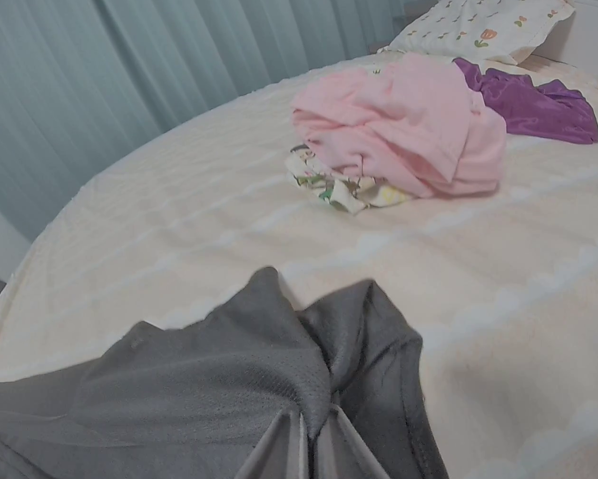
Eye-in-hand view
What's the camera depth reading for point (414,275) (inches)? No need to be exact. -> The camera sees point (414,275) at a depth of 6 inches.
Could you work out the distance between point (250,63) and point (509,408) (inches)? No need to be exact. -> distance from point (250,63) to point (509,408) is roughly 61 inches
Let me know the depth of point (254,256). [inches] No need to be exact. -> Point (254,256) is at a depth of 8 inches.
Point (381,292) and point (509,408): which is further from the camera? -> Looking at point (381,292) and point (509,408), the one further back is point (381,292).
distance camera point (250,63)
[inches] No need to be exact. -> The scene depth at point (250,63) is 47 inches.
